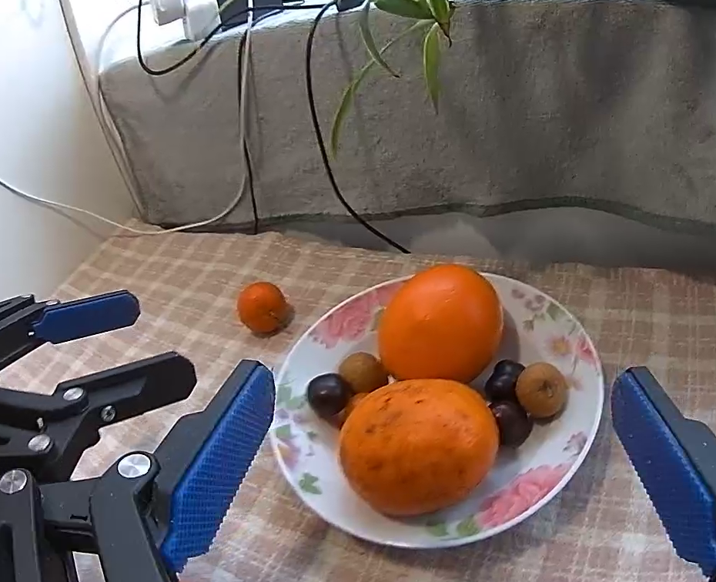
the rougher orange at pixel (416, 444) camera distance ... 17.9 cm
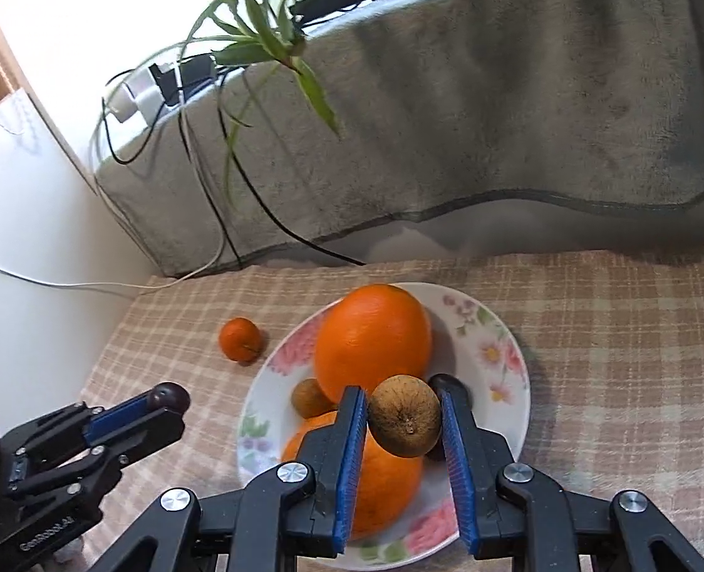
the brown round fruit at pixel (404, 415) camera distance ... 12.0 cm
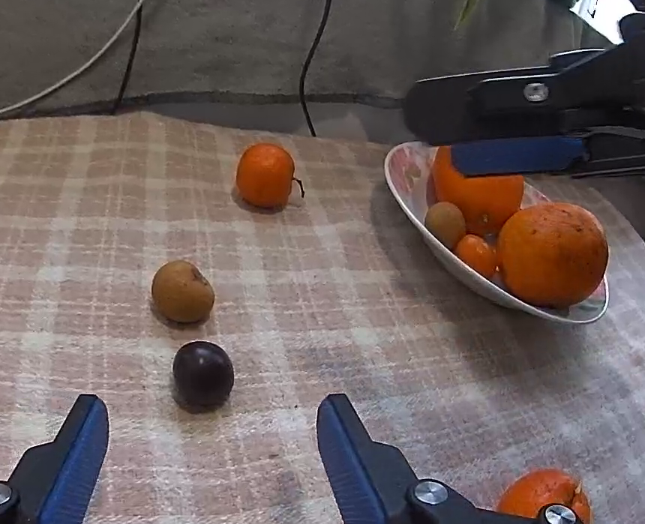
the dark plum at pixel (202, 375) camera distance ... 15.7 cm
